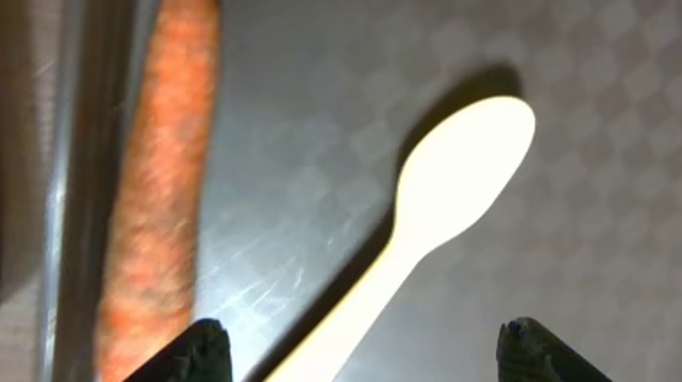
(1) Compared with point x=665, y=266, is point x=353, y=218 farther from the camera?
Solution: No.
(2) I want to know how far point x=279, y=144 is from the camera. Round it. Use a full sentence.
Solution: The range from the camera to point x=279, y=144 is 18cm.
(3) Find the distance between point x=162, y=36 and the camera. Round it. Use a full sentence.
Solution: From where the picture was taken, point x=162, y=36 is about 14cm away.
